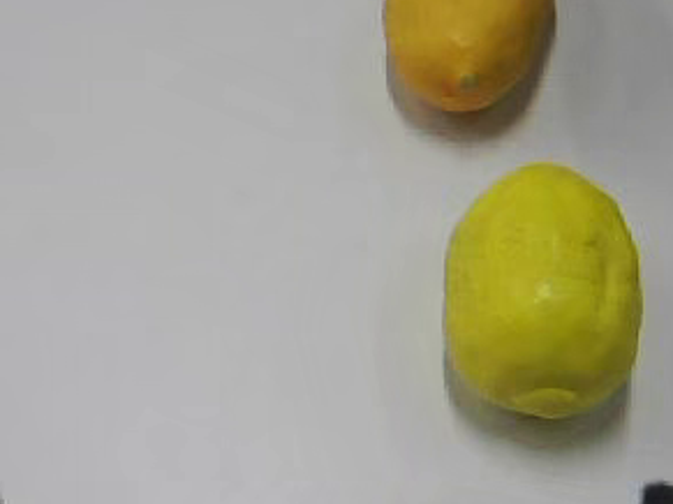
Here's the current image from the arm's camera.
the spot at 424,255 depth (from camera) - 40.3 cm.
how much farther the spot at 507,33 is than the spot at 470,213 - 5.6 cm.
the spot at 165,431 z distance from camera - 36.0 cm.
estimated depth of the spot at 200,130 - 44.6 cm.
farther from camera (the spot at 269,329 vs the spot at 523,246) - The spot at 269,329.
